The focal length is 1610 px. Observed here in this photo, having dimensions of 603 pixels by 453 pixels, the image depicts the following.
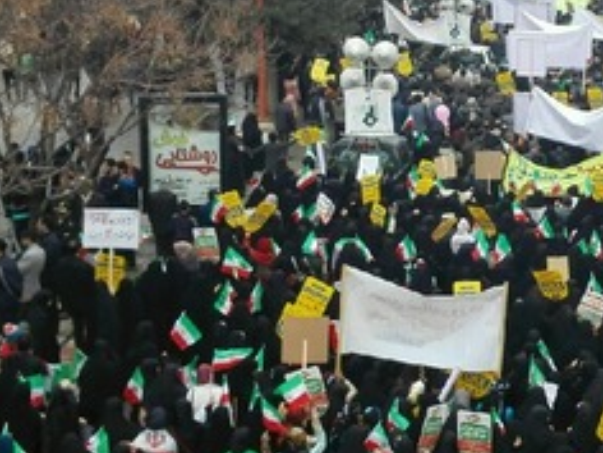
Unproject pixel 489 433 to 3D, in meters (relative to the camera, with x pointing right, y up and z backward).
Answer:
(1.36, -1.50, -11.65)

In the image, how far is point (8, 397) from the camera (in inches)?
510

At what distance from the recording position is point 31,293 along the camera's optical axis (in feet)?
57.2

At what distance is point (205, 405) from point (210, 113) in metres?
9.01

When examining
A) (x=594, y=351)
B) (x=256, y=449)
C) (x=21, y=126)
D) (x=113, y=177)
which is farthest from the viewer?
(x=21, y=126)

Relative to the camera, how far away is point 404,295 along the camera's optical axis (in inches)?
532

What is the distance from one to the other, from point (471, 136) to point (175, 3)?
6.75 metres

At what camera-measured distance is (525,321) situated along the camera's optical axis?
14.7m

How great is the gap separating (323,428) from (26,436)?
2.34 meters

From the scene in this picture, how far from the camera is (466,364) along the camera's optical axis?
44.3 ft

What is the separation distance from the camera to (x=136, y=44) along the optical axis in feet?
76.8

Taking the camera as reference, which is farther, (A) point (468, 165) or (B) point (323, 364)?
(A) point (468, 165)

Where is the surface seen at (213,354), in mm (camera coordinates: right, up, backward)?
(-777, -1146, -14764)

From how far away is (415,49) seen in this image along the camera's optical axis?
37.9 meters

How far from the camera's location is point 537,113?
75.8 ft

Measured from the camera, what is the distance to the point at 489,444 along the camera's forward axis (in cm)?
1166

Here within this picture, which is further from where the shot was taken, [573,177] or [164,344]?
[573,177]

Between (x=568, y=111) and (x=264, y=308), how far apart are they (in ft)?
29.4

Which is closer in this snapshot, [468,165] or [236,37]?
[468,165]

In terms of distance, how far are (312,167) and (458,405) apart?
31.6ft

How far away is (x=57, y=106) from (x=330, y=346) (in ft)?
26.7

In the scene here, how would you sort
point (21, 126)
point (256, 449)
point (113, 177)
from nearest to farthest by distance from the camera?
point (256, 449), point (113, 177), point (21, 126)

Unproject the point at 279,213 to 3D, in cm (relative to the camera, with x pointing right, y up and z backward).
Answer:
(-24, 15, -1884)
